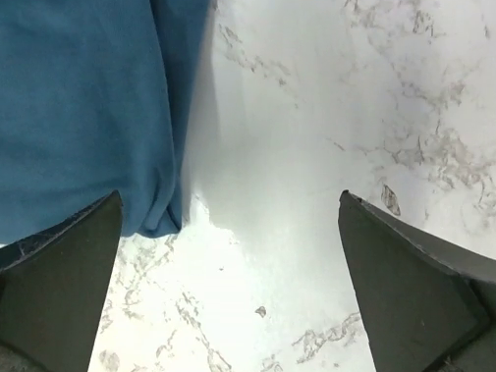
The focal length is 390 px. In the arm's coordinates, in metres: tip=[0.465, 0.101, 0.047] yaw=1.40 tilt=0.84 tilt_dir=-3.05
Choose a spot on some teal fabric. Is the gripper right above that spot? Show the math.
Teal fabric: pixel (62, 20)
Spot straight below the gripper: (249, 190)
Gap right in the picture ≈ -0.084 m
Gap up in the picture ≈ 0.080 m
Picture right, in the arm's axes = (cos(yaw), sin(yaw)) = (cos(1.40), sin(1.40)) = (0.170, 0.985)
Picture up, in the arm's axes = (-sin(yaw), cos(yaw)) = (-0.985, 0.170)
Move = gap right × picture right + gap up × picture up = -0.084 × (0.170, 0.985) + 0.080 × (-0.985, 0.170) = (-0.093, -0.069) m
Goal = tip + move = (0.465, 0.101) + (-0.093, -0.069) = (0.372, 0.032) m
Length of the move = √((-0.093)² + (-0.069)²) = 0.116 m
Lined up (within 0.02 m)? 0.116 ≥ 0.02, so no
